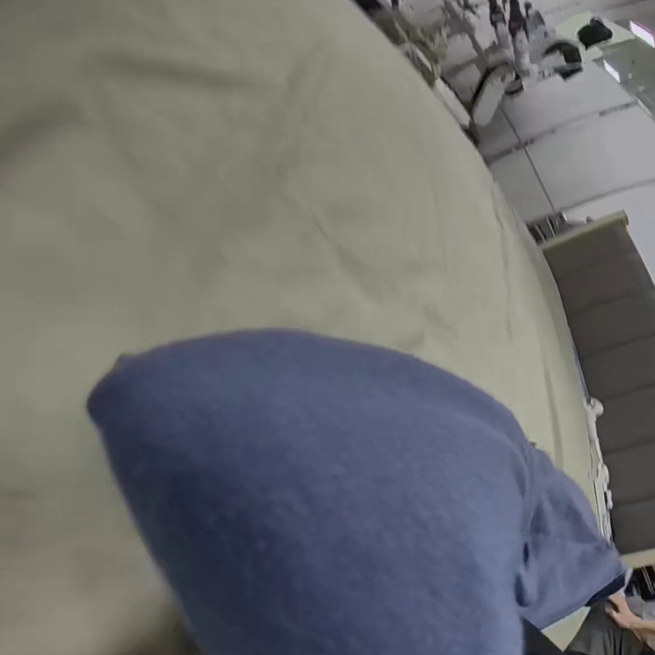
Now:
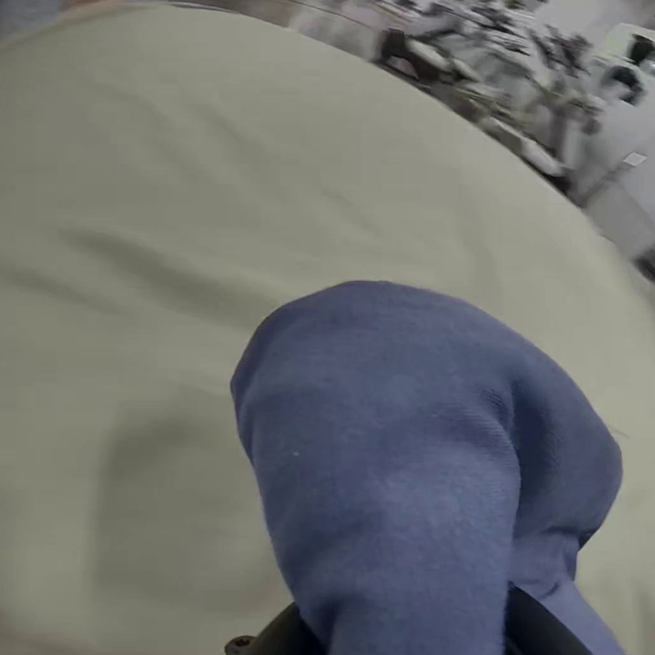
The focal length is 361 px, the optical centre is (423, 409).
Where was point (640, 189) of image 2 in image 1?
[546, 162]
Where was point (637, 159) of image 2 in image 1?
[552, 135]
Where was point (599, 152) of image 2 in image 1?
[516, 118]
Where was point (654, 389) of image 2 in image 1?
[510, 311]
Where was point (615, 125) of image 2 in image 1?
[542, 98]
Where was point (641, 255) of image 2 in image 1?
[532, 222]
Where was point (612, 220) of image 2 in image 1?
[512, 185]
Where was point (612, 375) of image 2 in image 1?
[451, 263]
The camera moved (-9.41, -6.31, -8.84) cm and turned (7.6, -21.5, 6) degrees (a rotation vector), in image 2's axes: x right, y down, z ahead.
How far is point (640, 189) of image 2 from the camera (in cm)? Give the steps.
In image 1: (546, 162)
Lens distortion: too large to triangulate
Depth ≈ 239.5 cm
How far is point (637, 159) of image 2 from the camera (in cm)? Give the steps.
In image 1: (552, 135)
Lens distortion: too large to triangulate
Depth ≈ 240.1 cm
